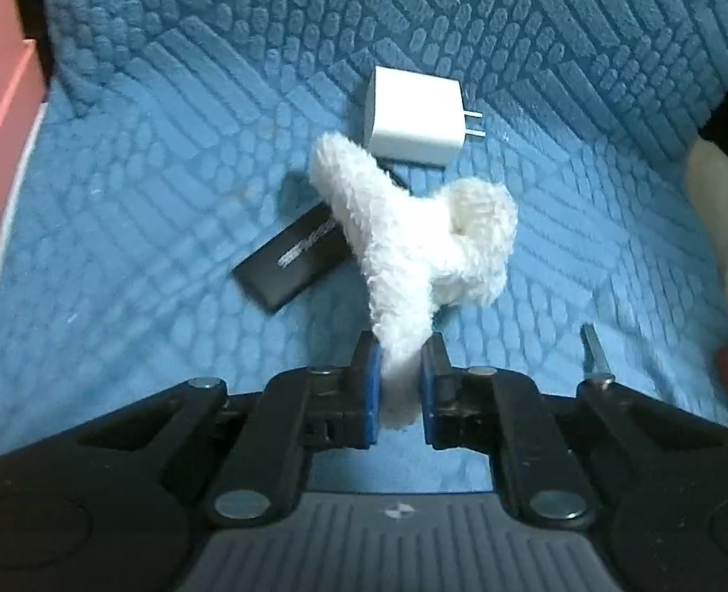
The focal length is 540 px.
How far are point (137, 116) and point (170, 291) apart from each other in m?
0.088

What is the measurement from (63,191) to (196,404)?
161 millimetres

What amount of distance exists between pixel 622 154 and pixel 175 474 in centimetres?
28.8

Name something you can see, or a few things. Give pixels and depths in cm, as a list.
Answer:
- blue seat cushion (132, 273): 19.4 cm
- white charger plug (415, 120): 22.5 cm

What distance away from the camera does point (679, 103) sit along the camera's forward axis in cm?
24.2

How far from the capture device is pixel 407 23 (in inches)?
8.51

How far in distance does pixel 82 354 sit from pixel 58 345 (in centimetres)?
1.1

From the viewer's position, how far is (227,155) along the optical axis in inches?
8.80

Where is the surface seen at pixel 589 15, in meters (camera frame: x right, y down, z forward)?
(0.102, -0.125, 0.205)

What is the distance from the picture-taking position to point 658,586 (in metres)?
0.045

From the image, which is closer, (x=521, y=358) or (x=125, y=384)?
(x=125, y=384)

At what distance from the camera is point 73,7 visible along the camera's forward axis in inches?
7.06

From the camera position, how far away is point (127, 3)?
18.8 centimetres

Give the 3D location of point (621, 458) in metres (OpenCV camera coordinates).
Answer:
(0.038, 0.025, 0.072)

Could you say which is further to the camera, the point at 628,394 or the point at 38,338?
the point at 38,338

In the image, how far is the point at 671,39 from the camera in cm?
20.9

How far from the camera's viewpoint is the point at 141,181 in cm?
21.1

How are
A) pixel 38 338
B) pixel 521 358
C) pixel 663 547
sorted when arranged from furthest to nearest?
pixel 521 358, pixel 38 338, pixel 663 547
